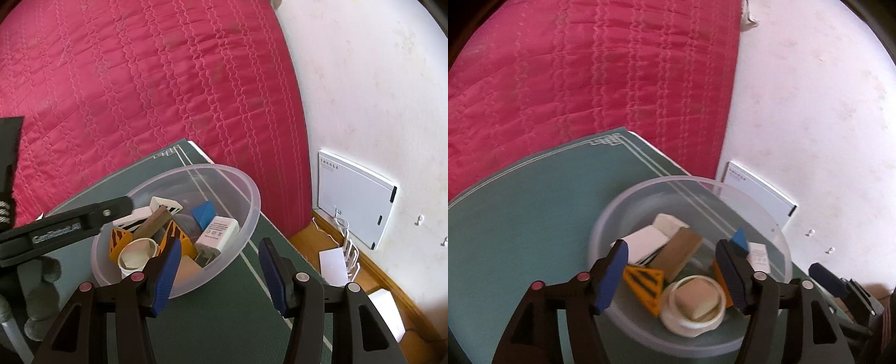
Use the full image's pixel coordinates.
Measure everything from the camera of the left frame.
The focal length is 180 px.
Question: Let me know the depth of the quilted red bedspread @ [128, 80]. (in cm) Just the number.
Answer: 45.3

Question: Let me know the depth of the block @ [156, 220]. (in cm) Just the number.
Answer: 21.7

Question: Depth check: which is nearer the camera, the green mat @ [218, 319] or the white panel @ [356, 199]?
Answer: green mat

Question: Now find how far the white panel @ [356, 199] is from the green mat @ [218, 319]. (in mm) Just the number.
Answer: 737

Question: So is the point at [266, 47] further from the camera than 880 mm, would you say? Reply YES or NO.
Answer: NO

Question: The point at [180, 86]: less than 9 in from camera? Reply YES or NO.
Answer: NO

